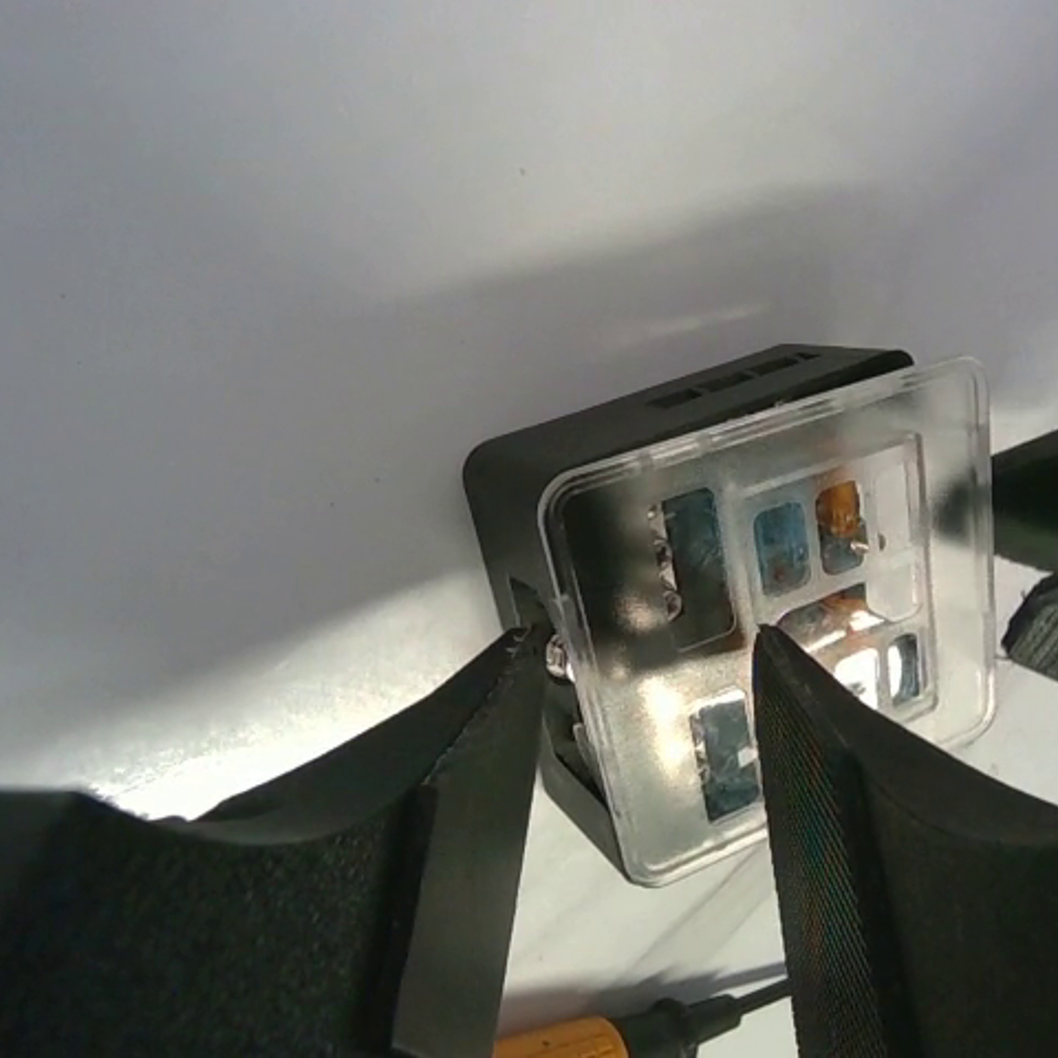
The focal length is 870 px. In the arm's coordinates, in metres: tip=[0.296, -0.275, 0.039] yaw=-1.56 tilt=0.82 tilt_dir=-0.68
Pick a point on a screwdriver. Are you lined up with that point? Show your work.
Screwdriver: at (671, 1030)
Going straight down, the gripper lands at: (611, 636)
Offset right in the image ≈ 0.029 m
Offset up in the image ≈ -0.120 m
Image right, in the arm's axes = (cos(yaw), sin(yaw)) = (cos(-1.56), sin(-1.56)) = (0.011, -1.000)
Image up, in the arm's axes = (-sin(yaw), cos(yaw)) = (1.000, 0.011)
Move = offset right × image right + offset up × image up = 0.029 × (0.011, -1.000) + (-0.120) × (1.000, 0.011) = (-0.120, -0.030) m
Target = tip + move = (0.296, -0.275) + (-0.120, -0.030) = (0.176, -0.305) m
Distance to move = √((-0.120)² + (-0.030)²) = 0.124 m
Lined up (within 0.02 m)? 0.124 ≥ 0.02, so no
